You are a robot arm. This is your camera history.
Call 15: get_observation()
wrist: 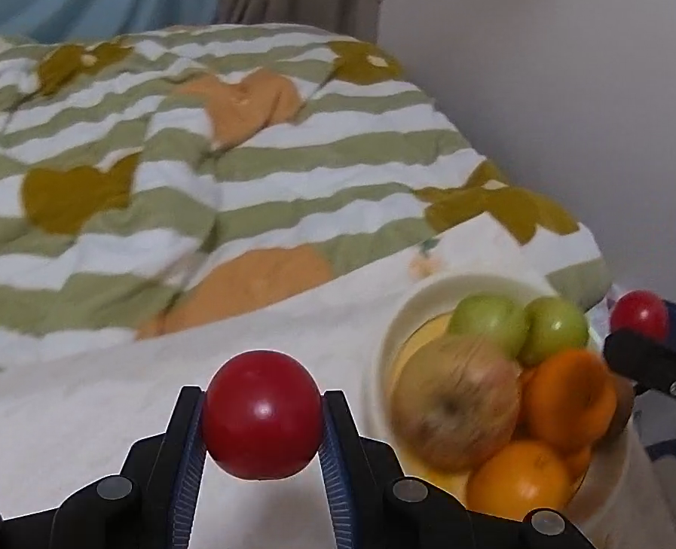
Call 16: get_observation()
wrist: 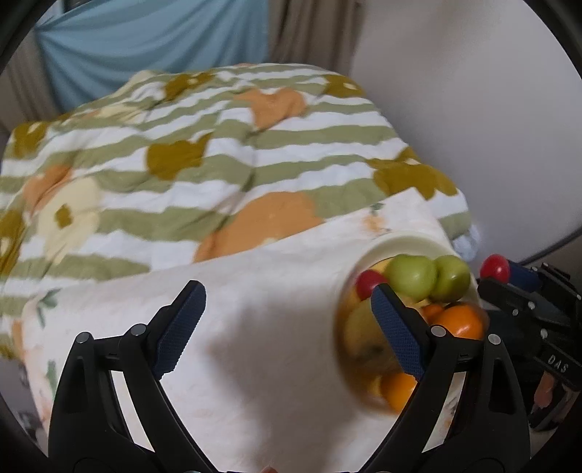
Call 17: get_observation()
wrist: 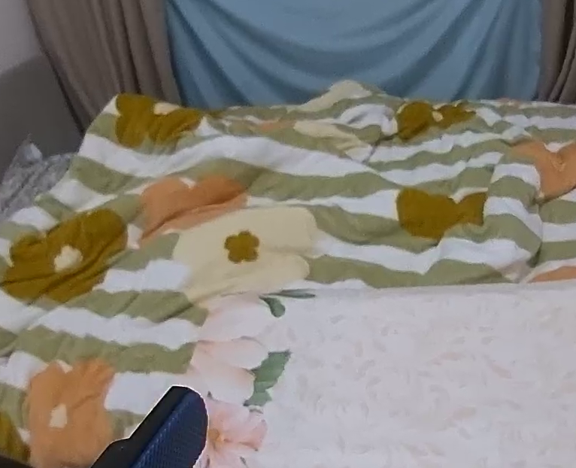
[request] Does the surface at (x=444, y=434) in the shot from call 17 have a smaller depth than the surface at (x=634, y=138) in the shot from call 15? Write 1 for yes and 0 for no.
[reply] 1
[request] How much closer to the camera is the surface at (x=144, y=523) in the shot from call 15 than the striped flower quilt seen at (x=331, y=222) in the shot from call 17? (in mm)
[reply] 805 mm
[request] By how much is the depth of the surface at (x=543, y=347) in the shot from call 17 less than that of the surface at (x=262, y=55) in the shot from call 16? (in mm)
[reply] 653 mm
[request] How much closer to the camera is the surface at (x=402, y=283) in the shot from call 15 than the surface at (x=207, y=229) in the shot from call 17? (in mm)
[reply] 544 mm
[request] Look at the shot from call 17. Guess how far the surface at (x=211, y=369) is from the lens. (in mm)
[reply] 444 mm
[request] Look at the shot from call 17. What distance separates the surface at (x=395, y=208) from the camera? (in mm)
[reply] 848 mm
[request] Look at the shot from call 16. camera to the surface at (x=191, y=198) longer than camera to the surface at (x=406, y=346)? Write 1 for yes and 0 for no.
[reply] 1
